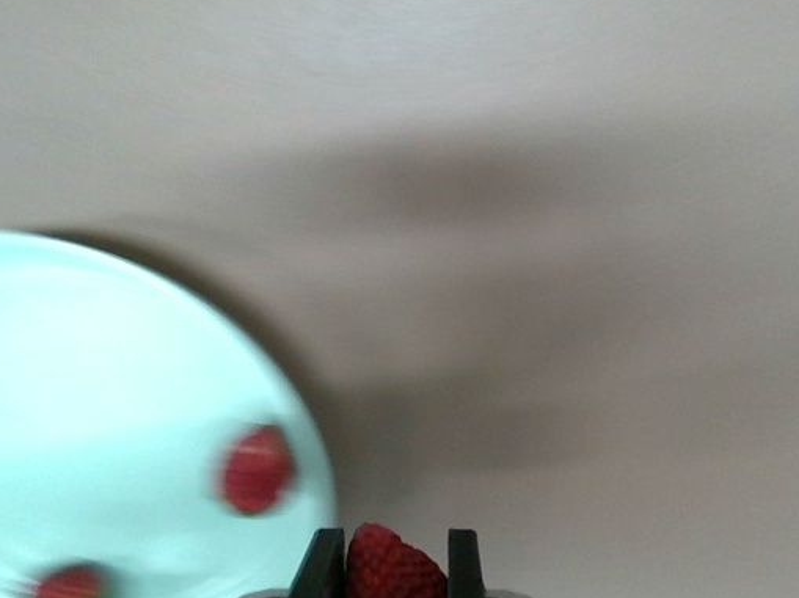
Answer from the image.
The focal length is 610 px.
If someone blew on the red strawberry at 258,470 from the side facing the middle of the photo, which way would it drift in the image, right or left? left
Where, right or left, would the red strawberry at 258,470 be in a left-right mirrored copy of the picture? right
